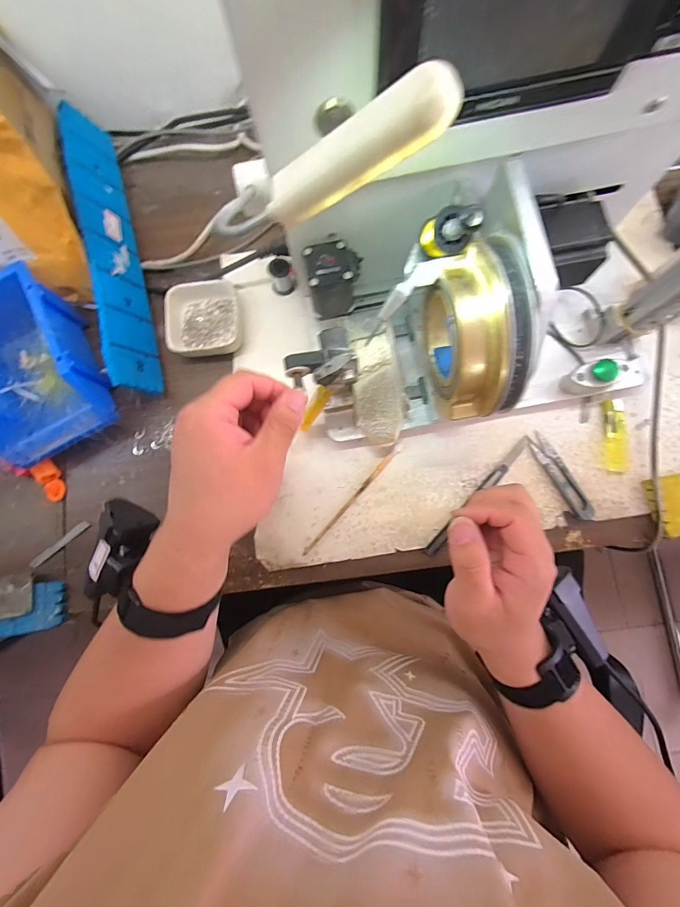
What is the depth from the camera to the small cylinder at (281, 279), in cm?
43.4
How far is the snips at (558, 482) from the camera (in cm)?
39.8
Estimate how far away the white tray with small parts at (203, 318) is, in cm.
43.4
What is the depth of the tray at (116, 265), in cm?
42.8
